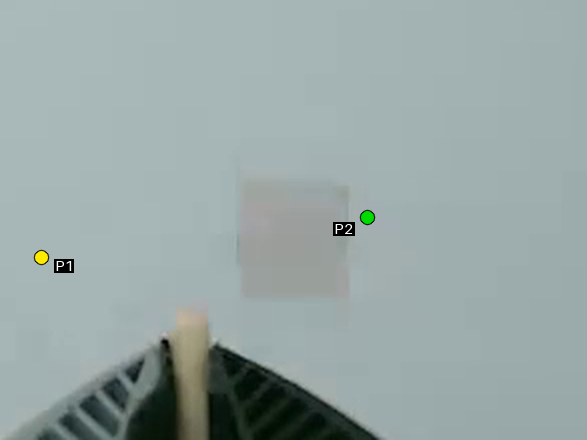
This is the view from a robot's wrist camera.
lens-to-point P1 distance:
345 mm
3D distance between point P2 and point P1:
132 mm
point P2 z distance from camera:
376 mm
